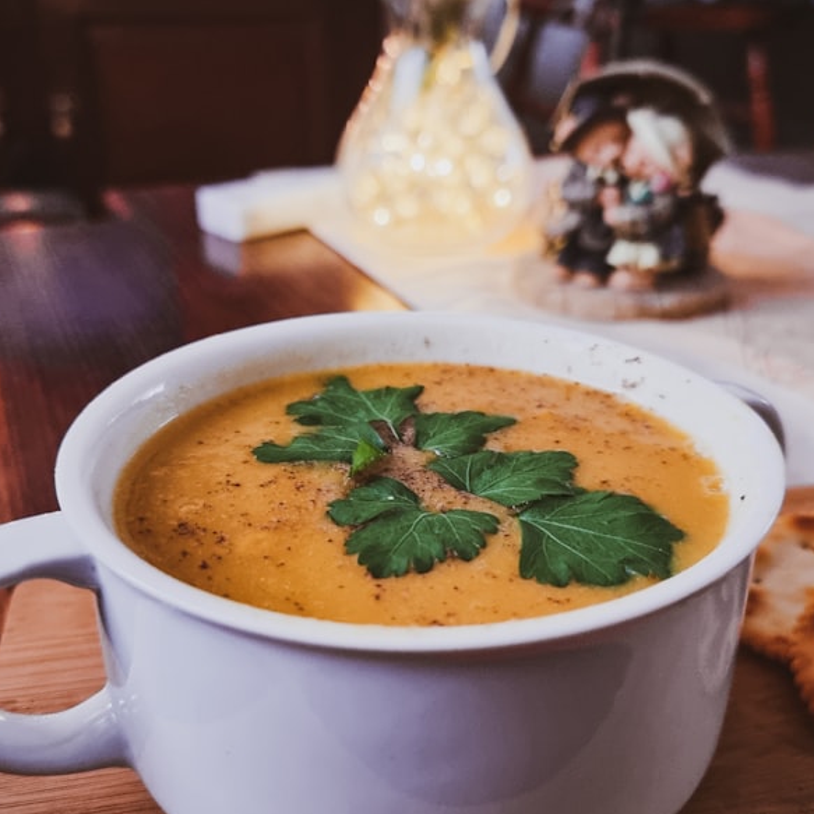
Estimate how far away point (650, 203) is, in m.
0.401
